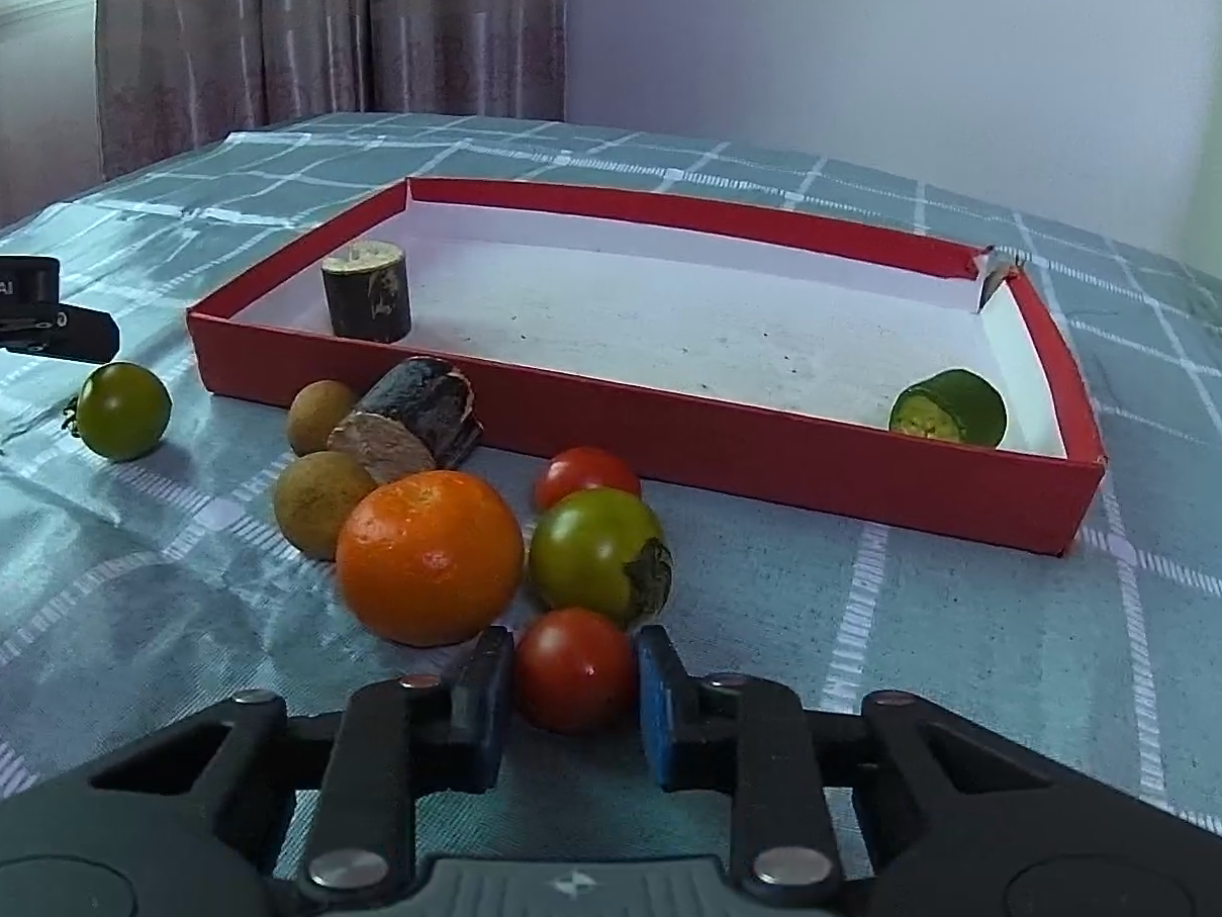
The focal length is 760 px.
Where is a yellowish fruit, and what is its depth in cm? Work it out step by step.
Location: (318, 491)
Endpoints: (291, 542), (344, 454)
Apparent size = √((344 − 291)² + (542 − 454)²) = 103 px
Actual size ≈ 2.8 cm
Distance from the camera = focal length × actual size ÷ apparent size = 760 × 2.8 ÷ 103 = 20.7 cm
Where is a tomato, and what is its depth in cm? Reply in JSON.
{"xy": [577, 665], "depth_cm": 13.5}
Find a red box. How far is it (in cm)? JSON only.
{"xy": [605, 282], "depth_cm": 34.7}
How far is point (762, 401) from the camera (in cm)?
26.6
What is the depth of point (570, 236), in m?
0.382
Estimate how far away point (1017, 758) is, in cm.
7.0
